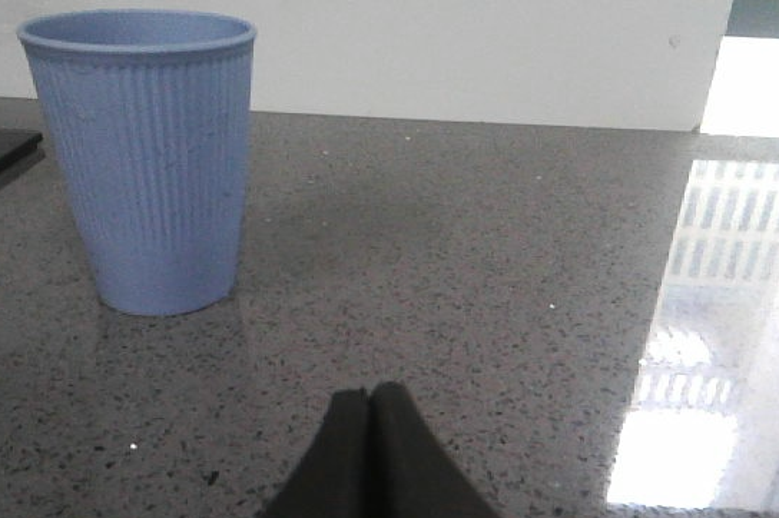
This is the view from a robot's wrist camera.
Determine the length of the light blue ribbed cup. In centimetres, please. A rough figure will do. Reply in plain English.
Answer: It's 12 cm long.
